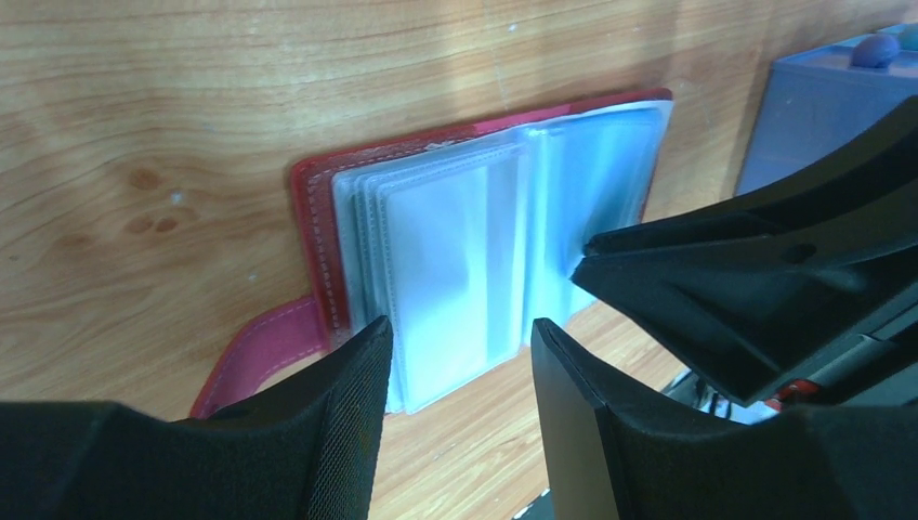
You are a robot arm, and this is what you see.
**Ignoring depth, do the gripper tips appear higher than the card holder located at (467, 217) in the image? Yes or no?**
No

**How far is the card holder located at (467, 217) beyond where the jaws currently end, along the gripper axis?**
Around 2.8 cm

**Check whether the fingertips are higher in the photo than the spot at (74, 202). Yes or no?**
No

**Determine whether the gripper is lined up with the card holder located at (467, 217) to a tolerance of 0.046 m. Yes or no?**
Yes

